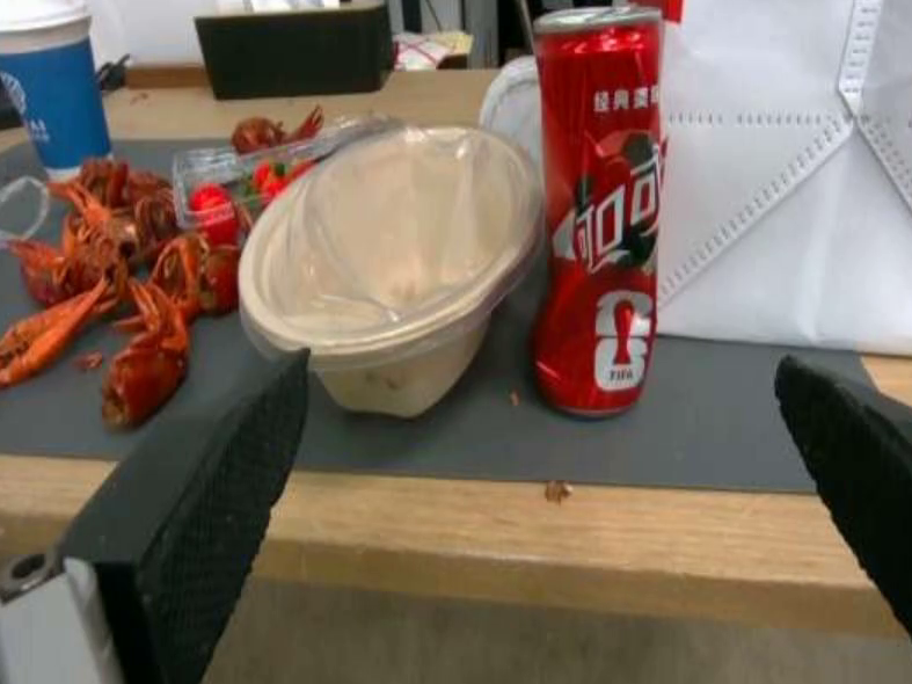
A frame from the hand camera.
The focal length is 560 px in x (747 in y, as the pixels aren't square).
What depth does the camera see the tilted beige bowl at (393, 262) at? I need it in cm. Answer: ~33.0 centimetres
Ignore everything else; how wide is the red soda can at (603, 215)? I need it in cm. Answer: ~4.9 centimetres
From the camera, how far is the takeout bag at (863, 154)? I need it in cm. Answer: ~27.4 centimetres
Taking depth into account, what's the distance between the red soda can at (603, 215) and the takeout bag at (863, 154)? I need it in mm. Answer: ~145 millimetres
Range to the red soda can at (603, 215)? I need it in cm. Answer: ~23.9 centimetres
